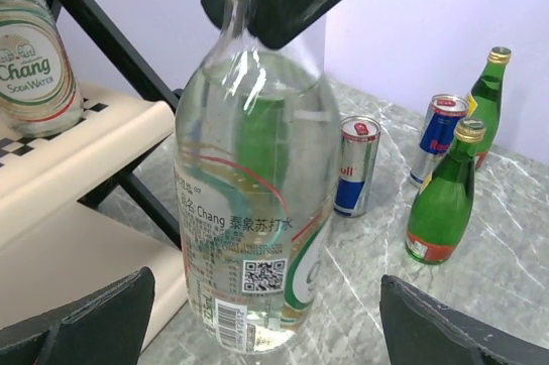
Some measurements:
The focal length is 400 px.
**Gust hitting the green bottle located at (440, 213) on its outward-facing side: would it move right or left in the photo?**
Left.

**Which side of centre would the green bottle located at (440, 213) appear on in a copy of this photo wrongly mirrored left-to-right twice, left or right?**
Right.

